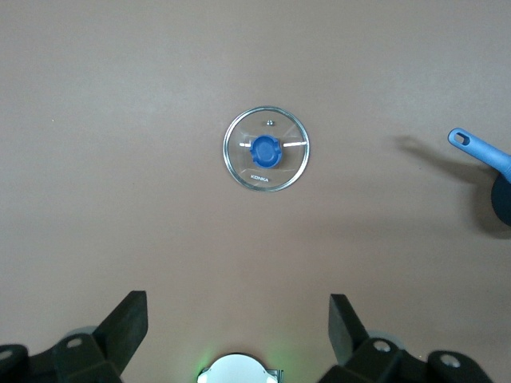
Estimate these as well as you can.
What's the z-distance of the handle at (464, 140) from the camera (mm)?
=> Approx. 525 mm.
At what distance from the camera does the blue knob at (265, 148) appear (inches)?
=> Approx. 22.7 in.
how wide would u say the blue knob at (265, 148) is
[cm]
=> Approx. 5.4 cm.
